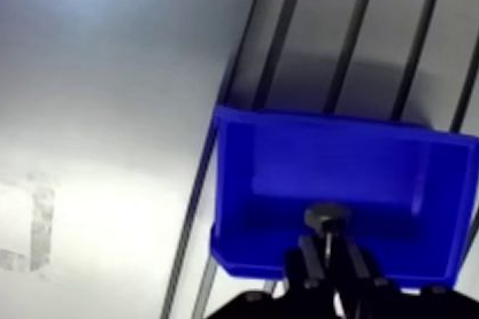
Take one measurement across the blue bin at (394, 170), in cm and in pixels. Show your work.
Actual size ≈ 17.0 cm
Opposite edges: (217, 190), (470, 212)
Apparent size = √((470 - 217)² + (212 - 190)²) = 254 px
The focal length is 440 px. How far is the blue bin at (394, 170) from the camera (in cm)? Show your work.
Depth = focal length · actual size / apparent size = 440 · 17.0 / 254 = 29.4 cm
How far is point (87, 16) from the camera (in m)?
0.29
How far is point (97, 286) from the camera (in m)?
0.35
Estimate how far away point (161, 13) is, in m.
0.29
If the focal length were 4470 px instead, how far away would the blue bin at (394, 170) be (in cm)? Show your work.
Depth = focal length · actual size / apparent size = 4470 · 17.0 / 254 = 299.2 cm
